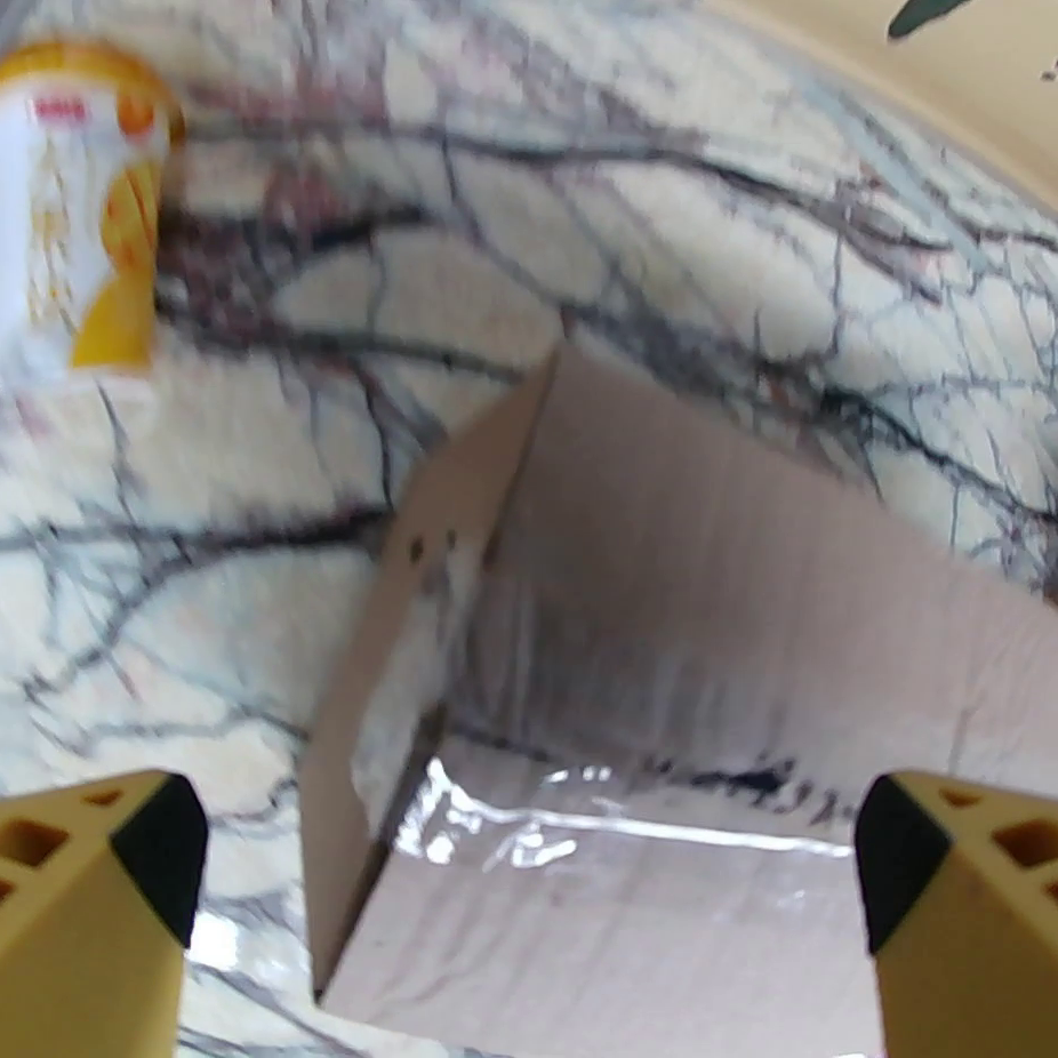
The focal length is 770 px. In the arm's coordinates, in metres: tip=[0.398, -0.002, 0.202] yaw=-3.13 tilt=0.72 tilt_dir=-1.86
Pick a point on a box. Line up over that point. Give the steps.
Box: at (694, 676)
Going straight down, the gripper lands at: (456, 766)
Gap right in the picture ≈ 0.042 m
Gap up in the picture ≈ 0.013 m
Picture right, in the arm's axes = (cos(yaw), sin(yaw)) = (cos(-3.13), sin(-3.13)) = (-1.000, -0.012)
Picture up, in the arm's axes = (-sin(yaw), cos(yaw)) = (0.012, -1.000)
Move = gap right · picture right + gap up · picture up = 0.042 · (-1.000, -0.012) + 0.013 · (0.012, -1.000) = (-0.042, -0.014) m
Target = tip + move = (0.398, -0.002) + (-0.042, -0.014) = (0.356, -0.016) m
Distance to move = √((-0.042)² + (-0.014)²) = 0.044 m
Lined up already (within 0.02 m)? 0.044 ≥ 0.02, so no
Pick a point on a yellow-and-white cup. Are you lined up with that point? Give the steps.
Yellow-and-white cup: at (59, 230)
Going straight down, the gripper lands at: (456, 766)
Gap right in the picture ≈ -0.111 m
Gap up in the picture ≈ 0.132 m
Picture right, in the arm's axes = (cos(yaw), sin(yaw)) = (cos(-3.13), sin(-3.13)) = (-1.000, -0.012)
Picture up, in the arm's axes = (-sin(yaw), cos(yaw)) = (0.012, -1.000)
Move = gap right · picture right + gap up · picture up = -0.111 · (-1.000, -0.012) + 0.132 · (0.012, -1.000) = (0.113, -0.131) m
Target = tip + move = (0.398, -0.002) + (0.113, -0.131) = (0.511, -0.133) m
Distance to move = √(0.113² + (-0.131)²) = 0.173 m
Lined up (within 0.02 m)? 0.173 ≥ 0.02, so no
